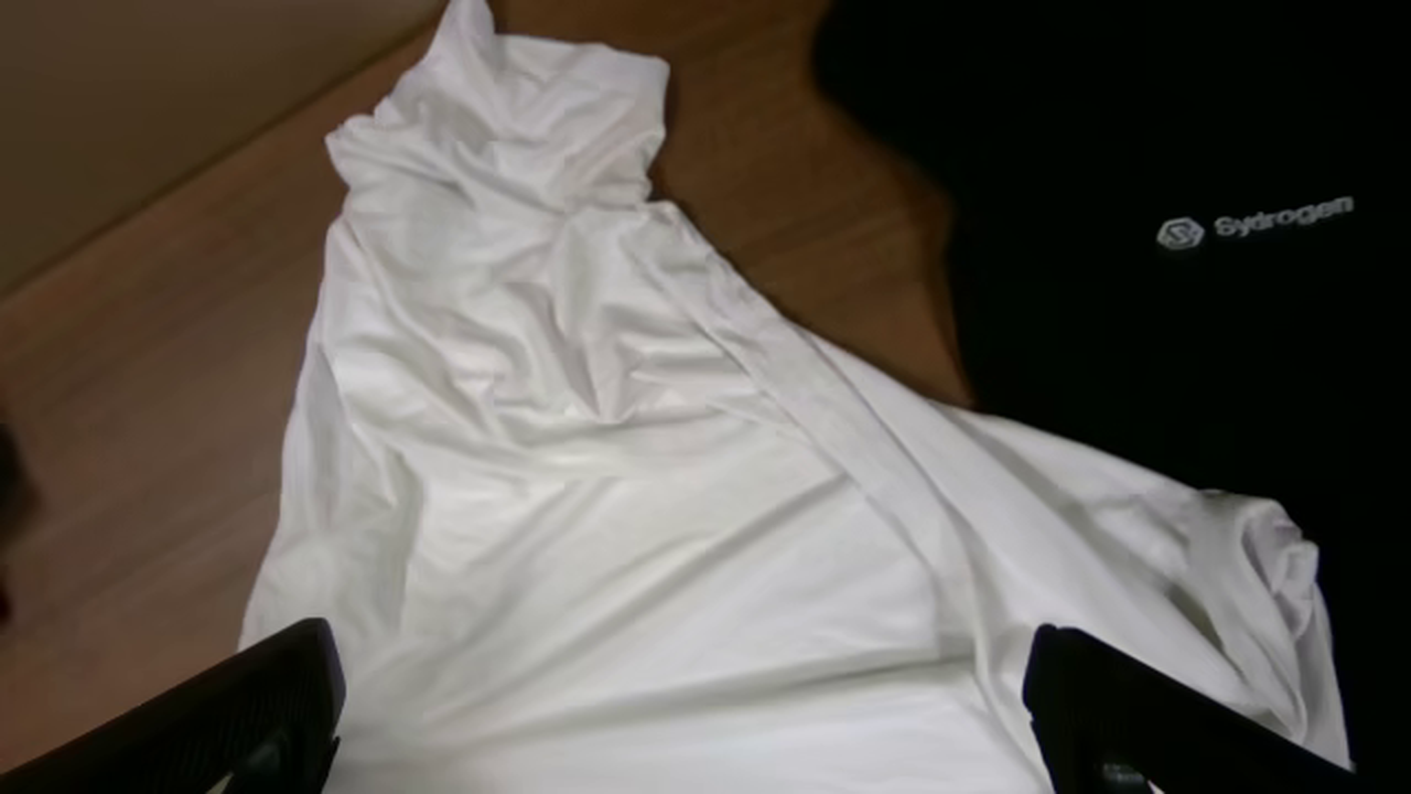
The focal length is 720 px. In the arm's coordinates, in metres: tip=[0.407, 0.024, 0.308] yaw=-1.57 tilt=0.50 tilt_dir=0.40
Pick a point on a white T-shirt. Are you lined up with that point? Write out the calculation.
White T-shirt: pixel (684, 565)
Where the gripper would land: (817, 474)
Error right in the picture ≈ -0.077 m
Error up in the picture ≈ -0.056 m
Picture right, in the arm's axes = (cos(yaw), sin(yaw)) = (cos(-1.57), sin(-1.57)) = (0.001, -1.000)
Picture up, in the arm's axes = (-sin(yaw), cos(yaw)) = (1.000, 0.001)
Move = error right * picture right + error up * picture up = -0.077 * (0.001, -1.000) + (-0.056) * (1.000, 0.001) = (-0.056, 0.077) m
New position = tip + move = (0.407, 0.024) + (-0.056, 0.077) = (0.351, 0.101) m
Length of the move = sqrt((-0.056)^2 + 0.077^2) = 0.095 m
Lined up (within 0.02 m)? 0.095 >= 0.02, so no
